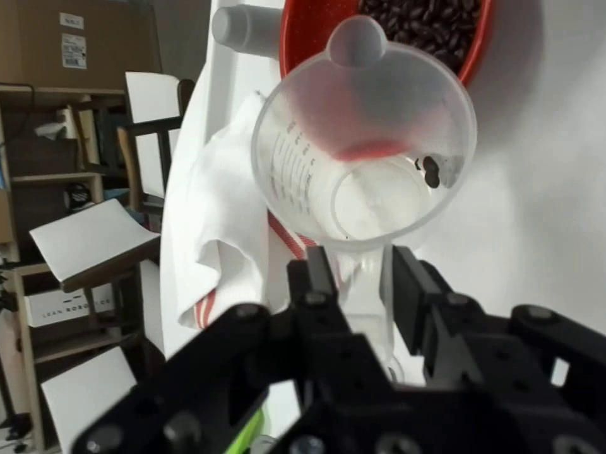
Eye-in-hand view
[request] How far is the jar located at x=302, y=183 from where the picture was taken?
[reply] roughly 21.5 centimetres
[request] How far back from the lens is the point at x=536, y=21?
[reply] roughly 26.4 centimetres
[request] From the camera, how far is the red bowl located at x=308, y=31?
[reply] roughly 34.9 centimetres
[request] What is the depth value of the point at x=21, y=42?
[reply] roughly 191.7 centimetres
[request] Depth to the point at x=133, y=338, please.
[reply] roughly 176.5 centimetres
